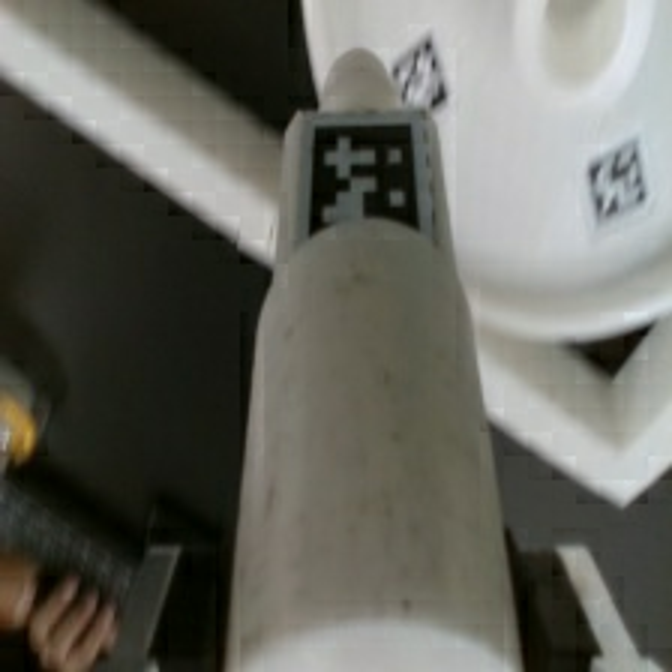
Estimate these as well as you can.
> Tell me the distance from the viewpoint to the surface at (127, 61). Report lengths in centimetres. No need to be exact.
23 centimetres.
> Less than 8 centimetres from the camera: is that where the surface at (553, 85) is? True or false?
False.
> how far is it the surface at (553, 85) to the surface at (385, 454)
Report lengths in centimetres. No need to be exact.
15 centimetres.
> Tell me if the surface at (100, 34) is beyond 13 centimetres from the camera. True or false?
True.
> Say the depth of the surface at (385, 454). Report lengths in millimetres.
71 millimetres.
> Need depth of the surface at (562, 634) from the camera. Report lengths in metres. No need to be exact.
0.08 metres.
